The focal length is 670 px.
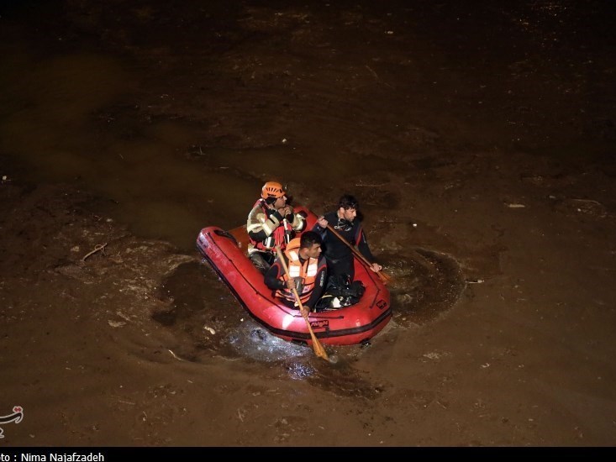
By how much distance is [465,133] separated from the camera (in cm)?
1057

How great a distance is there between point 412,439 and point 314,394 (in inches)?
40.6

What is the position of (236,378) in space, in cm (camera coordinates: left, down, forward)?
(72, 149, 676)

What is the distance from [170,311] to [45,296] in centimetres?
149

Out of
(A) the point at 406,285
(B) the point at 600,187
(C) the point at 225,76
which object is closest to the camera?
(A) the point at 406,285

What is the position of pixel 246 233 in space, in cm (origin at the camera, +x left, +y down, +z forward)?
(75, 4, 822)

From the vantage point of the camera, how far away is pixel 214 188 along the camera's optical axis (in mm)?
9481

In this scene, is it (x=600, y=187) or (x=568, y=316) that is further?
(x=600, y=187)

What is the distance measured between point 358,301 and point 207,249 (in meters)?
2.00

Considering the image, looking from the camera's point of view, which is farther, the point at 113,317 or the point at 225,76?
the point at 225,76

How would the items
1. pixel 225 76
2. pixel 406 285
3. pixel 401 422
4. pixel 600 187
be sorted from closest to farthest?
pixel 401 422
pixel 406 285
pixel 600 187
pixel 225 76

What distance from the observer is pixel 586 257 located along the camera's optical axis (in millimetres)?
8251

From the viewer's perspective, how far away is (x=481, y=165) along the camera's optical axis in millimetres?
9905

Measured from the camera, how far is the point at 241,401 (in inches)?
258

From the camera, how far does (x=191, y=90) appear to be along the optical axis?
456 inches

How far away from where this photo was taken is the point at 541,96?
1135cm

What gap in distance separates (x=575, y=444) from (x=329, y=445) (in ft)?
7.43

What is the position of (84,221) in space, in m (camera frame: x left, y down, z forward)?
(2.98, -0.13, 8.91)

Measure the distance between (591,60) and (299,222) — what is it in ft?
25.0

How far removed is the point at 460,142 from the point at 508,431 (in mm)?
5257

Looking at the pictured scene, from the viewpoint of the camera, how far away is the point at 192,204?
9.23 m

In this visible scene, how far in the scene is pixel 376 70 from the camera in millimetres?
12003

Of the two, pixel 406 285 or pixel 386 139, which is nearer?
pixel 406 285
